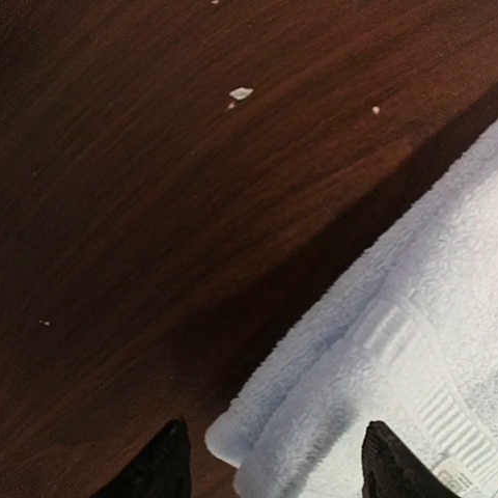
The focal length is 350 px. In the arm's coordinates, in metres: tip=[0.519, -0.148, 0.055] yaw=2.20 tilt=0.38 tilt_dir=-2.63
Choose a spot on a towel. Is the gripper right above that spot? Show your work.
Towel: pixel (453, 336)
Going straight down, the gripper lands at: (274, 414)
Error right in the picture ≈ 0.073 m
Error up in the picture ≈ 0.021 m
Picture right, in the arm's axes = (cos(yaw), sin(yaw)) = (cos(2.20), sin(2.20)) = (-0.589, 0.808)
Picture up, in the arm's axes = (-sin(yaw), cos(yaw)) = (-0.808, -0.589)
Move = error right * picture right + error up * picture up = 0.073 * (-0.589, 0.808) + 0.021 * (-0.808, -0.589) = (-0.060, 0.047) m
New position = tip + move = (0.519, -0.148) + (-0.060, 0.047) = (0.459, -0.101) m
Distance to move = sqrt((-0.060)^2 + 0.047^2) = 0.076 m
Lined up (within 0.02 m)? 0.076 >= 0.02, so no
